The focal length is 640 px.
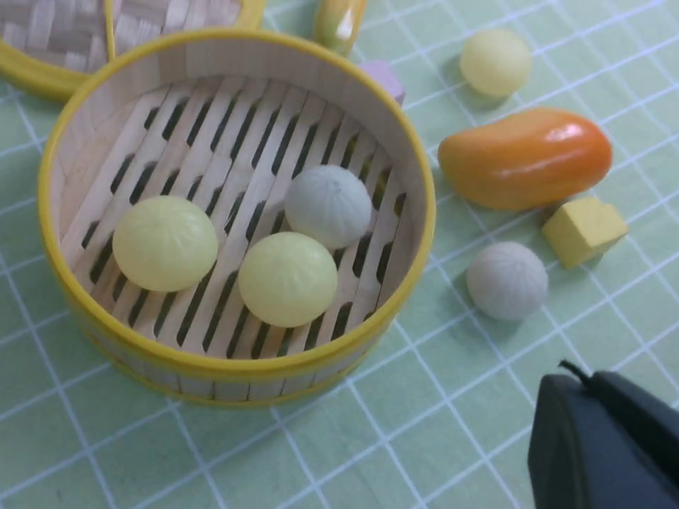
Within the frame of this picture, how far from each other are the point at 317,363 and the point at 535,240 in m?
0.21

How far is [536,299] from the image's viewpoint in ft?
1.32

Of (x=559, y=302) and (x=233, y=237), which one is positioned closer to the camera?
(x=233, y=237)

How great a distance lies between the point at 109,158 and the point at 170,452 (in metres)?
0.18

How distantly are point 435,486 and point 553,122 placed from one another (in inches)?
9.70

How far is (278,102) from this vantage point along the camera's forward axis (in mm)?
433

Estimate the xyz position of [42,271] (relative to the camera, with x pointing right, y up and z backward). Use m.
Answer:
(-0.178, -0.010, -0.382)

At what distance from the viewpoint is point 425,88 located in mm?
496

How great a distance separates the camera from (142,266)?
338 mm

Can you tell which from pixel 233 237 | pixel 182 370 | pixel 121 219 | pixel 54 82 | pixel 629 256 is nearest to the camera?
pixel 182 370

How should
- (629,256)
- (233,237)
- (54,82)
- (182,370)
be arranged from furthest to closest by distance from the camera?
(629,256)
(54,82)
(233,237)
(182,370)

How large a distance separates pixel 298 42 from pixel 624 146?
0.904 feet

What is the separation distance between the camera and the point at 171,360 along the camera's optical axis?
12.22 inches

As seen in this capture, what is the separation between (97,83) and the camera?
36.5 centimetres

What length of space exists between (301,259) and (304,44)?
147mm

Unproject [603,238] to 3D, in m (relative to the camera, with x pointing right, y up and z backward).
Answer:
(0.175, 0.010, -0.427)

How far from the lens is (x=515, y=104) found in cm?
50.8

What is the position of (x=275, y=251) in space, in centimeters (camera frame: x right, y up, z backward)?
(-3.5, 0.2, -34.9)

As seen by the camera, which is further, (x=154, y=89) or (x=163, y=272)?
(x=154, y=89)

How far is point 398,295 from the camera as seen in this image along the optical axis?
343 millimetres

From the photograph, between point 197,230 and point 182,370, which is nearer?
point 182,370

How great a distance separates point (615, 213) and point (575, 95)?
0.13m

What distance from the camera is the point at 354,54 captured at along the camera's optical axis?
0.49 m
